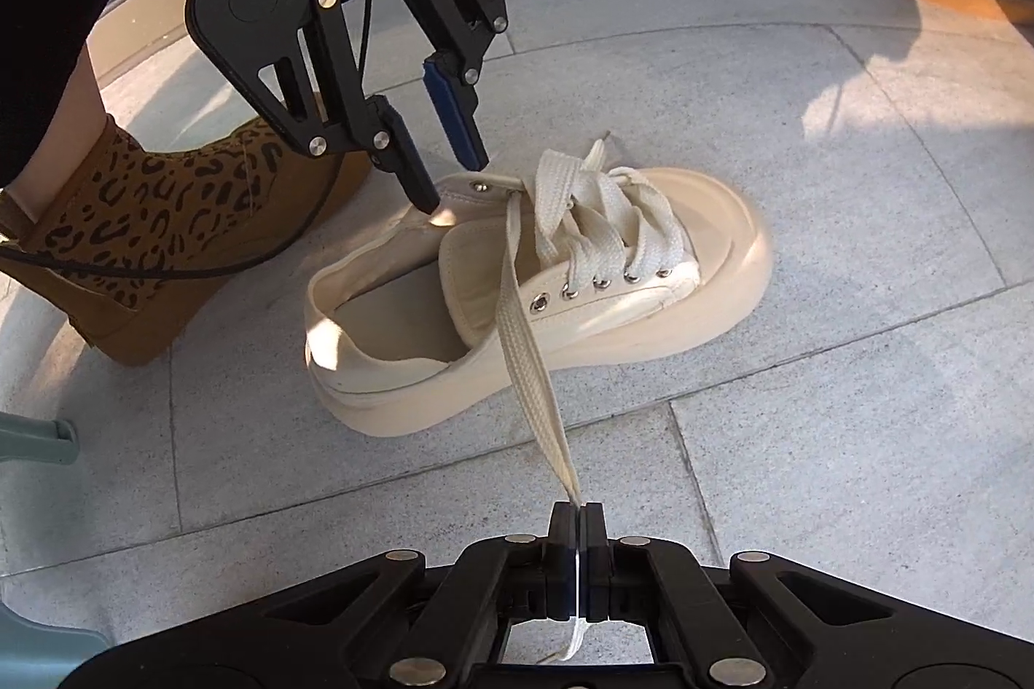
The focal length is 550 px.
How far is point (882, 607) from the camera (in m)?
0.068
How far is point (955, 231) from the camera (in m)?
0.329
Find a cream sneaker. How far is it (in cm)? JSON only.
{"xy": [568, 267], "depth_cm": 21.1}
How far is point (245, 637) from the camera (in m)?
0.058
